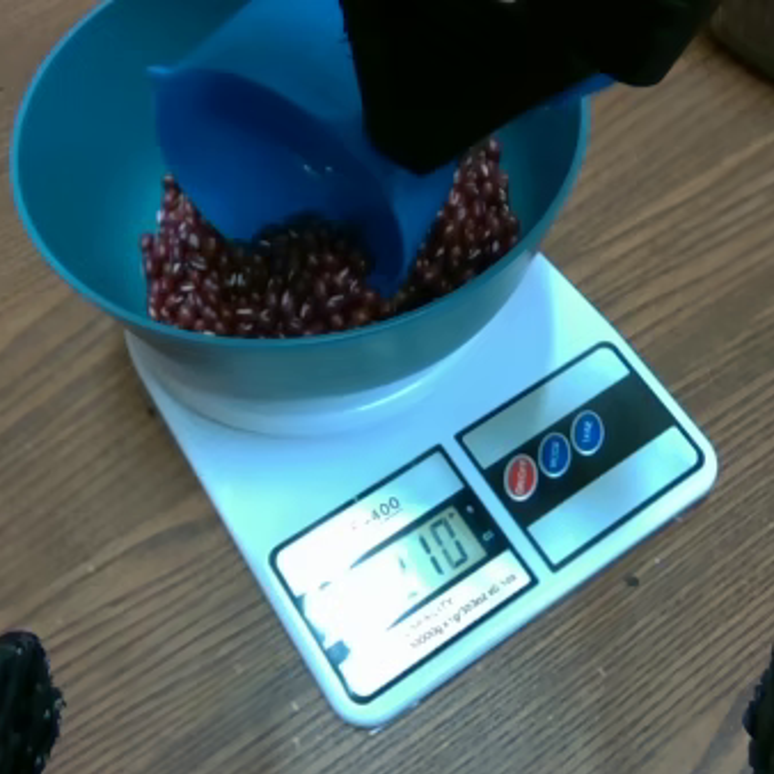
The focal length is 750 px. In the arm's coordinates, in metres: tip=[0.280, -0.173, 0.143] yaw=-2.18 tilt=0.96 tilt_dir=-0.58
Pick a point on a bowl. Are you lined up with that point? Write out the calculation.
Bowl: pixel (83, 145)
Going straight down, the gripper lands at: (435, 762)
Offset right in the image ~ -0.111 m
Offset up in the image ~ 0.175 m
Image right, in the arm's axes = (cos(yaw), sin(yaw)) = (cos(-2.18), sin(-2.18)) = (-0.572, -0.820)
Image up, in the arm's axes = (-sin(yaw), cos(yaw)) = (0.820, -0.572)
Move = offset right * image right + offset up * image up = -0.111 * (-0.572, -0.820) + 0.175 * (0.820, -0.572) = (0.207, -0.009) m
Target = tip + move = (0.280, -0.173) + (0.207, -0.009) = (0.487, -0.182) m
Length of the move = sqrt(0.207**2 + (-0.009)**2) = 0.207 m
Lined up (within 0.02 m)? 0.207 >= 0.02, so no
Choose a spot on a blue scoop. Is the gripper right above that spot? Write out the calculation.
Blue scoop: pixel (271, 159)
Going straight down, the gripper lands at: (435, 762)
Offset right in the image ~ -0.042 m
Offset up in the image ~ 0.145 m
Image right, in the arm's axes = (cos(yaw), sin(yaw)) = (cos(-2.18), sin(-2.18)) = (-0.572, -0.820)
Image up, in the arm's axes = (-sin(yaw), cos(yaw)) = (0.820, -0.572)
Move = offset right * image right + offset up * image up = -0.042 * (-0.572, -0.820) + 0.145 * (0.820, -0.572) = (0.143, -0.048) m
Target = tip + move = (0.280, -0.173) + (0.143, -0.048) = (0.423, -0.221) m
Length of the move = sqrt(0.143**2 + (-0.048)**2) = 0.151 m
Lined up (within 0.02 m)? 0.151 >= 0.02, so no
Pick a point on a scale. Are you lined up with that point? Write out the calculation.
Scale: pixel (429, 500)
Going straight down, the gripper lands at: (435, 762)
Offset right in the image ~ -0.001 m
Offset up in the image ~ 0.078 m
Image right, in the arm's axes = (cos(yaw), sin(yaw)) = (cos(-2.18), sin(-2.18)) = (-0.572, -0.820)
Image up, in the arm's axes = (-sin(yaw), cos(yaw)) = (0.820, -0.572)
Move = offset right * image right + offset up * image up = -0.001 * (-0.572, -0.820) + 0.078 * (0.820, -0.572) = (0.065, -0.044) m
Target = tip + move = (0.280, -0.173) + (0.065, -0.044) = (0.345, -0.217) m
Length of the move = sqrt(0.065**2 + (-0.044)**2) = 0.078 m
Lined up (within 0.02 m)? 0.078 >= 0.02, so no
